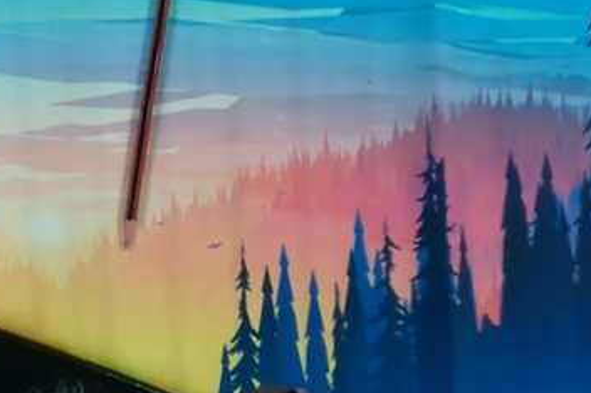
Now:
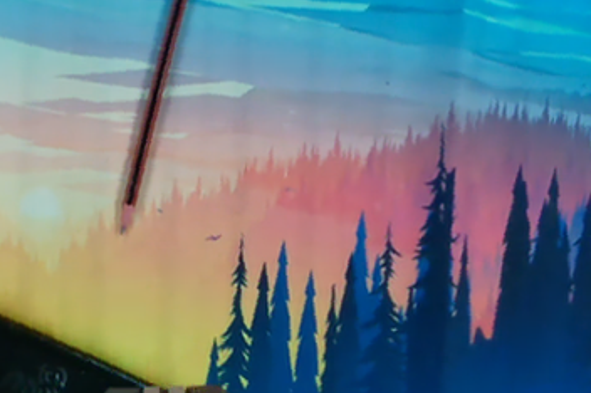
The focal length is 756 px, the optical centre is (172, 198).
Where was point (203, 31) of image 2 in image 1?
[186, 48]
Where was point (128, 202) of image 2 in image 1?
[129, 217]
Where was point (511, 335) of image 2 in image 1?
[519, 319]
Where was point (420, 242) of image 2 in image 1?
[418, 234]
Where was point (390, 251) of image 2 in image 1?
[389, 245]
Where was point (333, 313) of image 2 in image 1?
[338, 310]
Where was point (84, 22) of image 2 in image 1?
[73, 51]
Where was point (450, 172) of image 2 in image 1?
[439, 162]
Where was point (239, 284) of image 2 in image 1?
[243, 289]
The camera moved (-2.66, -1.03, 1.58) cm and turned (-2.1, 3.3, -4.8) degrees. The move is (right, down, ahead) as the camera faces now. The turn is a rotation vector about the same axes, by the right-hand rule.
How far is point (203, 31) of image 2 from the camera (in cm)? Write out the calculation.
Match in image 1: (186, 48)
Lens distortion: small
Without the rotation = (186, 48) rotated by (2.1, -3.3, 4.8) degrees = (156, 19)
Parallax in x = 156 − 203 = -47 px
Pixels from centre = 156 − 172 = -16 px
Depth = (focal length × move right − pixels from centre × move ahead) / parallax = (756 × (-2.66) − (-16) × 1.58) / (-47) = (-2010.96 − (-25.28)) / (-47) = -1985.68 / (-47) = 42.2 cm
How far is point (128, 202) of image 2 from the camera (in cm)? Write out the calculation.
Match in image 1: (129, 217)
Lens distortion: small
Without the rotation = (129, 217) rotated by (2.1, -3.3, 4.8) degrees = (85, 184)
Parallax in x = 85 − 128 = -43 px
Pixels from centre = 85 − 172 = -87 px
Depth = (focal length × move right − pixels from centre × move ahead) / parallax = (756 × (-2.66) − (-87) × 1.58) / (-43) = (-2010.96 − (-137.46)) / (-43) = -1873.5 / (-43) = 43.6 cm
